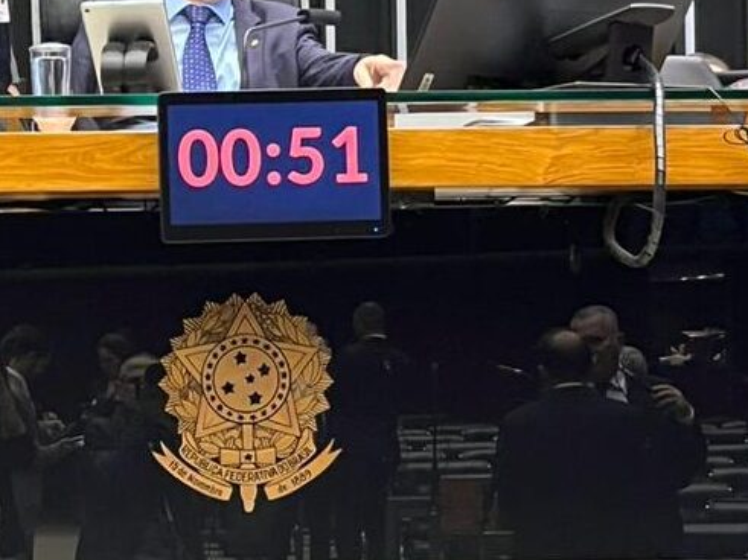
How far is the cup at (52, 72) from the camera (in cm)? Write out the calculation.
Opposite edges: (49, 42), (49, 96)
Real size ≈ 6.6 cm
Size in the image = 96 − 42 = 54 px
Focal length ≈ 4220 px
Depth = focal length × real size / size in the image = 4220 × 6.6 / 54 = 515.8 cm
